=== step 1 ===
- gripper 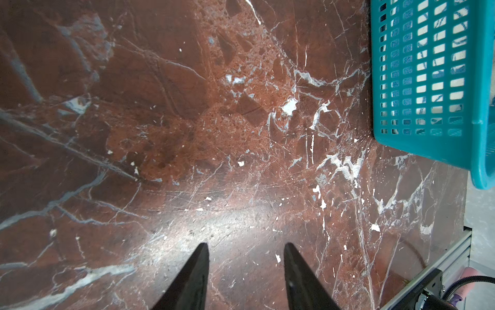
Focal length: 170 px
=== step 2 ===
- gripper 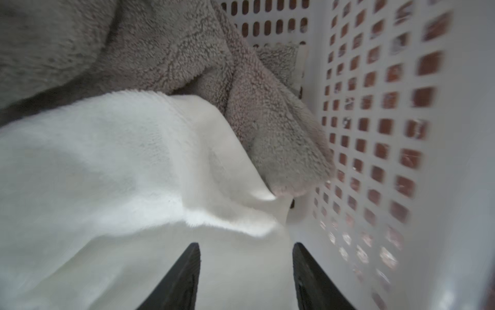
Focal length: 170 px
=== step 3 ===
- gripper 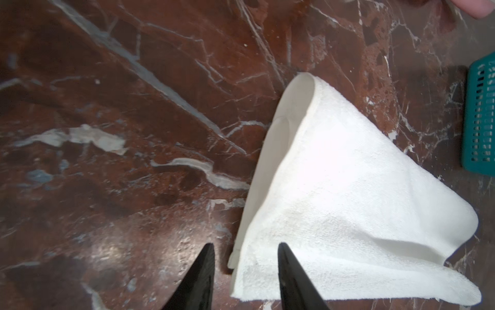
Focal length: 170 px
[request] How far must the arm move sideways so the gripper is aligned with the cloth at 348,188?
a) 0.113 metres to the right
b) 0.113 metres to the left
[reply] a
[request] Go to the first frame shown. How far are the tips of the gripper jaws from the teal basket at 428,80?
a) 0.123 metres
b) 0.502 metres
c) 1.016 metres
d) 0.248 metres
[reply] d
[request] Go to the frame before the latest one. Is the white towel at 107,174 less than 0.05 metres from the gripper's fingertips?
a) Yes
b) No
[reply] b
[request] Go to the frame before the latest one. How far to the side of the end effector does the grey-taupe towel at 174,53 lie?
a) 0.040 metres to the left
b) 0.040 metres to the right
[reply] a
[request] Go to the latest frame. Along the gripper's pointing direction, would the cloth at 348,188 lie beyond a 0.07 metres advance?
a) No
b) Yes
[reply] b
